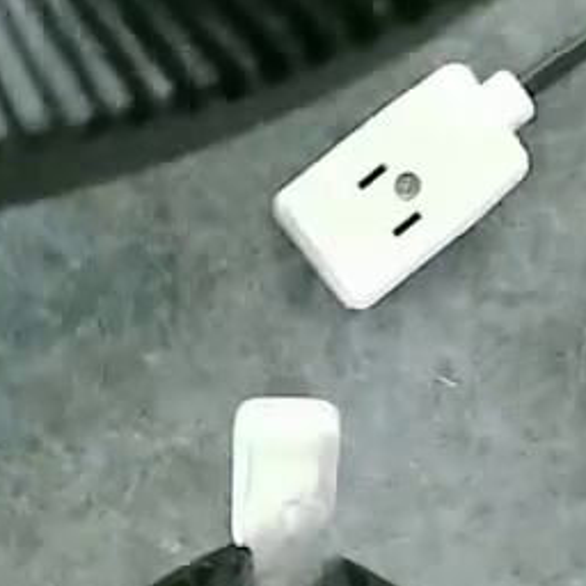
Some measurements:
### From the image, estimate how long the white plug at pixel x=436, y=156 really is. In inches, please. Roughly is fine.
2

